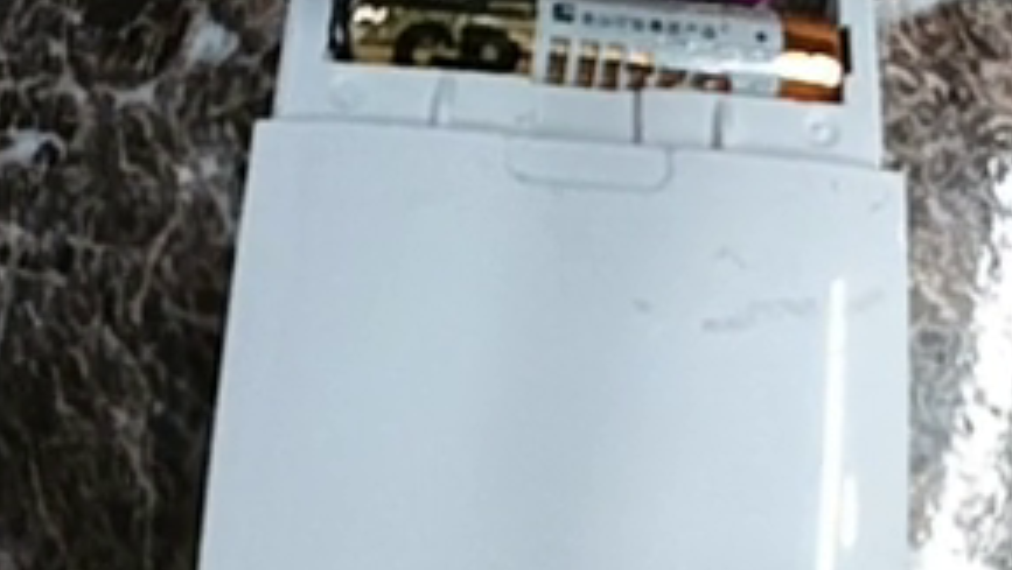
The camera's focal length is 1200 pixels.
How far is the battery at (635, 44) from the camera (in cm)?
10.1
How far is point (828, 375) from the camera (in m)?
0.090
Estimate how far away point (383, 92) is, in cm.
9.7
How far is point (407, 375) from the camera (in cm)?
9.0
